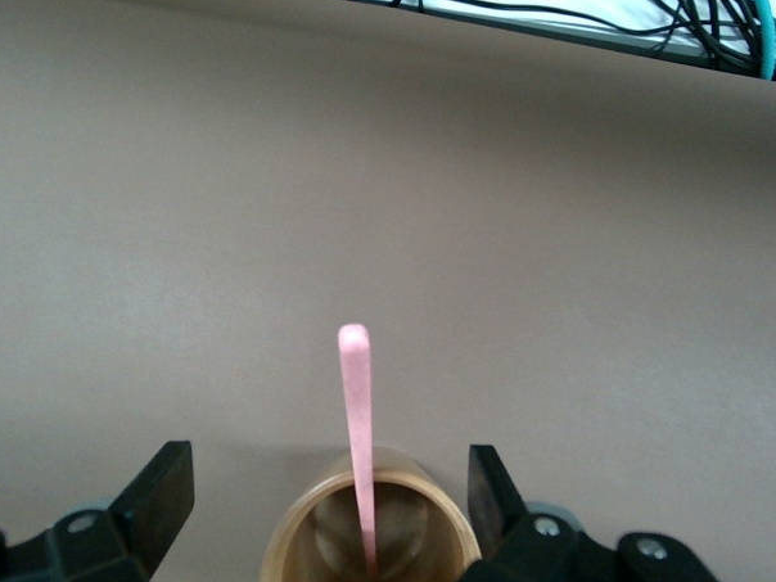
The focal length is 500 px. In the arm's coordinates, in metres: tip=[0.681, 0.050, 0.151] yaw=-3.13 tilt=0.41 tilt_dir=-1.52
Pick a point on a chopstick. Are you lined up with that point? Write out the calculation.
Chopstick: pixel (357, 416)
Going straight down, the gripper lands at: (354, 442)
Gap right in the picture ≈ 0.007 m
Gap up in the picture ≈ 0.013 m
Picture right, in the arm's axes = (cos(yaw), sin(yaw)) = (cos(-3.13), sin(-3.13)) = (-1.000, -0.012)
Picture up, in the arm's axes = (-sin(yaw), cos(yaw)) = (0.012, -1.000)
Move = gap right × picture right + gap up × picture up = 0.007 × (-1.000, -0.012) + 0.013 × (0.012, -1.000) = (-0.007, -0.013) m
New position = tip + move = (0.681, 0.050) + (-0.007, -0.013) = (0.674, 0.037) m
Distance to move = √((-0.007)² + (-0.013)²) = 0.015 m
Lined up (within 0.02 m)? 0.015 < 0.02, so yes
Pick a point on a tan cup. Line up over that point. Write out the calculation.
Tan cup: pixel (414, 535)
Going straight down, the gripper lands at: (354, 442)
Gap right in the picture ≈ 0.034 m
Gap up in the picture ≈ -0.051 m
Picture right, in the arm's axes = (cos(yaw), sin(yaw)) = (cos(-3.13), sin(-3.13)) = (-1.000, -0.012)
Picture up, in the arm's axes = (-sin(yaw), cos(yaw)) = (0.012, -1.000)
Move = gap right × picture right + gap up × picture up = 0.034 × (-1.000, -0.012) + (-0.051) × (0.012, -1.000) = (-0.035, 0.051) m
New position = tip + move = (0.681, 0.050) + (-0.035, 0.051) = (0.646, 0.101) m
Distance to move = √((-0.035)² + 0.051²) = 0.062 m
Lined up to begin with (within 0.02 m)? 0.062 ≥ 0.02, so no
